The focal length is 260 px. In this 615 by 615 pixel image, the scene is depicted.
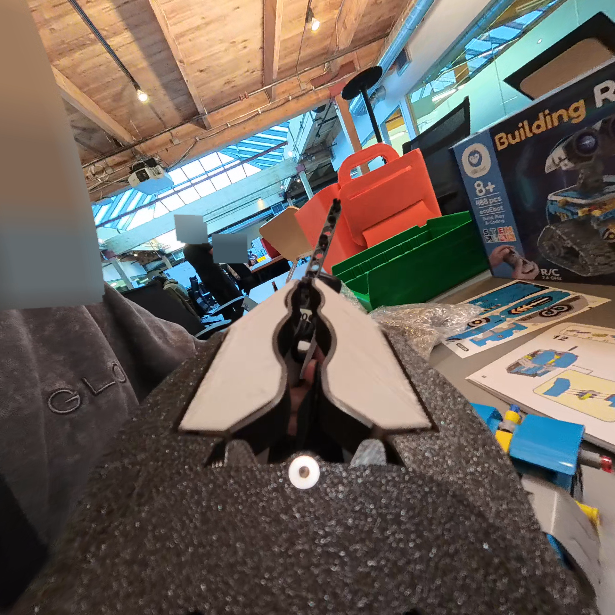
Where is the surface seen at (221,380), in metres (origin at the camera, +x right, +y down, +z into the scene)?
(-0.025, 0.021, 0.076)

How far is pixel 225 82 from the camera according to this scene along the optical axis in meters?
3.82

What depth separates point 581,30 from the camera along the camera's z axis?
1.14m

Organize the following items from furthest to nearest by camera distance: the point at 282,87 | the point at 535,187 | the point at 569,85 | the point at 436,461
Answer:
the point at 282,87, the point at 535,187, the point at 569,85, the point at 436,461

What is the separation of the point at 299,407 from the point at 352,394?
6.32 inches

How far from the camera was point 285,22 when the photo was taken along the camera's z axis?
3.32m

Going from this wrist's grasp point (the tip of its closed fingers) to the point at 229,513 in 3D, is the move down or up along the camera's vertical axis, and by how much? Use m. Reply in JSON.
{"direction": "down", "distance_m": 0.052}

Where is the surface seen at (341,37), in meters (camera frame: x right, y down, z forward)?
(0.509, -3.986, 3.816)

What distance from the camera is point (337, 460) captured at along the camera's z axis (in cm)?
23.0

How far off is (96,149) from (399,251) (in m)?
5.18

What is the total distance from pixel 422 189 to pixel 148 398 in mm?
750

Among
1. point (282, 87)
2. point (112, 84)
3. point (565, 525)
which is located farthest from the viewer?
point (282, 87)

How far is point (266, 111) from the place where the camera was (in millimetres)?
4446

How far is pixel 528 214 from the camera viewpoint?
1.111 feet

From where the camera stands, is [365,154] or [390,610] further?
[365,154]

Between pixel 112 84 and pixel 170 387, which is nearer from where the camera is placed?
pixel 170 387

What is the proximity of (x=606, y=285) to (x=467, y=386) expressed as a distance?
0.23m

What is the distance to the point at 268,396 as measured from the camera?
2.80 inches

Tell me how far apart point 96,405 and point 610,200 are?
53.2 cm

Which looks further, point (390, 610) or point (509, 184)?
point (509, 184)

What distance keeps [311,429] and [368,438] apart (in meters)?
0.17

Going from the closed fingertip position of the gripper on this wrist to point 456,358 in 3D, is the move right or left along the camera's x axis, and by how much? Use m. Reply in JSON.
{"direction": "right", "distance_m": 0.176}

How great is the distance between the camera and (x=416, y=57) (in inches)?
162.35

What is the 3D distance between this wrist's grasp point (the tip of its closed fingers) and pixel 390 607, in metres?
0.13

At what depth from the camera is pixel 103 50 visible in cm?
271.0

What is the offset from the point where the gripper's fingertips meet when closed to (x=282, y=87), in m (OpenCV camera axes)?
(-0.429, -3.690, 4.202)

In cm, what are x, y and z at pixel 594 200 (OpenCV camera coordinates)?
(30.4, -11.3, 27.3)
